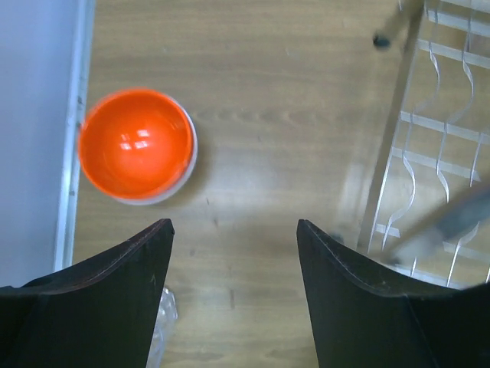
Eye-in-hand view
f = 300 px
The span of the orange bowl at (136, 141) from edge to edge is eleven centimetres.
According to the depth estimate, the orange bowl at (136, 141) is thirty-two centimetres from the camera.
